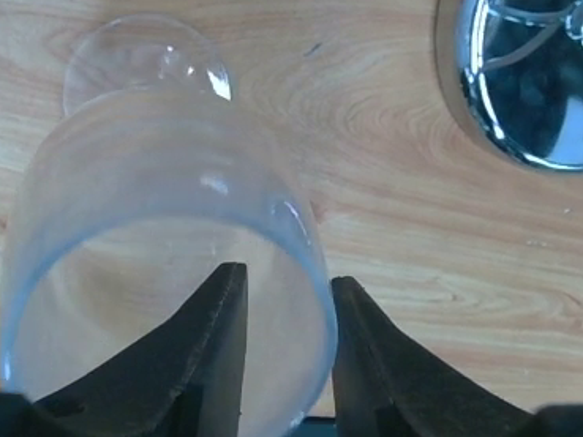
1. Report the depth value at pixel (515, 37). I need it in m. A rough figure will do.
0.29 metres from the camera.
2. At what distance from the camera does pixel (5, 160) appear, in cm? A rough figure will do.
Around 27 centimetres.
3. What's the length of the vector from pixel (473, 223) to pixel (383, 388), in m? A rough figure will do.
0.28 metres or so.
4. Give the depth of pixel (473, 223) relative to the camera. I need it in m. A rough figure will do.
That's 0.35 metres.
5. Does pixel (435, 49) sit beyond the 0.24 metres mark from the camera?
Yes.
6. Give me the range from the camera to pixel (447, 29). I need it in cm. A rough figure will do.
Maybe 29 centimetres.
